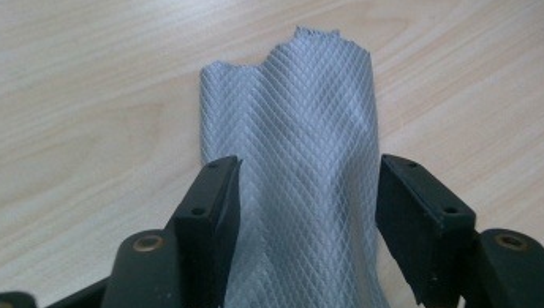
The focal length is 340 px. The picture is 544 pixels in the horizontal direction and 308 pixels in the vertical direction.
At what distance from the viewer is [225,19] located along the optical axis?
0.576 ft

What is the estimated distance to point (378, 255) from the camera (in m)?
0.13

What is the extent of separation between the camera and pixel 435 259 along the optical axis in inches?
2.71

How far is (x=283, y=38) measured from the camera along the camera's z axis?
6.76 inches

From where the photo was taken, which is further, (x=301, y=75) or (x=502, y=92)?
(x=502, y=92)

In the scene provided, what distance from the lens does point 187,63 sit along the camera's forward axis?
161mm

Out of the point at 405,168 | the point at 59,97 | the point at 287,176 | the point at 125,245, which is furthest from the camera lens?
the point at 59,97

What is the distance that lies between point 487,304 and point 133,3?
0.625ft

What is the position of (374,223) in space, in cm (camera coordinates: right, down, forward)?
(3.6, 2.5, 12.1)

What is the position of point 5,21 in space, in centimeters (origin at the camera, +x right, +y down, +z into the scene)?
(-12.8, -6.4, 16.7)

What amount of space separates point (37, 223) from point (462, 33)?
214 mm

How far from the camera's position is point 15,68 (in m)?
0.15

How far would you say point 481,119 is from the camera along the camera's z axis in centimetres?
15.7

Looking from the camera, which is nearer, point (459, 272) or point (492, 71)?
point (459, 272)

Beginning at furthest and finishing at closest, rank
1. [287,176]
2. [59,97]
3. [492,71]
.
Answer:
[492,71], [59,97], [287,176]

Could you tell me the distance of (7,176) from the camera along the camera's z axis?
0.432ft

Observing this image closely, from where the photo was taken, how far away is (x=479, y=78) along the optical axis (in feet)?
0.55

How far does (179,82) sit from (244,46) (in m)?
0.04

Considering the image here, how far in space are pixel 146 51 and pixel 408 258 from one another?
0.473 ft

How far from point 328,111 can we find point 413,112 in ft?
0.17

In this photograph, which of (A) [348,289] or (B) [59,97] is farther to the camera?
(B) [59,97]

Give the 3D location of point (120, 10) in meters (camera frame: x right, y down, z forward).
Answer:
(-0.076, -0.072, 0.174)

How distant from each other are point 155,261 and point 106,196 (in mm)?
81
